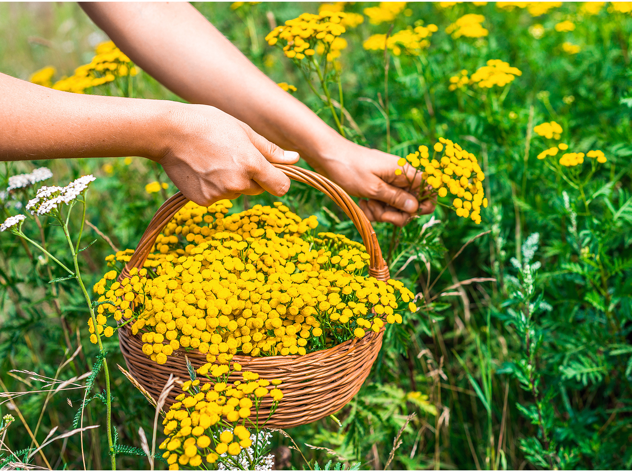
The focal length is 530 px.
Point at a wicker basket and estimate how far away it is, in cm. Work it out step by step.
Position in the image: (297, 373)
Edges: (122, 327), (380, 346)
Apparent span = √((380 − 122)² + (346 − 327)²) = 259 px
True span ≈ 23.3 cm
Distance = focal length × true span / apparent span = 530 × 23.3 / 259 = 47.7 cm
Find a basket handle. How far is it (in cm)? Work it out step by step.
Position in the image: (293, 174)
Edges: (147, 226), (365, 218)
Apparent span = √((365 − 147)² + (226 − 218)²) = 218 px
True span ≈ 21.1 cm
Distance = focal length × true span / apparent span = 530 × 21.1 / 218 = 51.3 cm
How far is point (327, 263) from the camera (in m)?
0.532
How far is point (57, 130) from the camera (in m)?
0.464
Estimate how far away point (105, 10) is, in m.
0.623
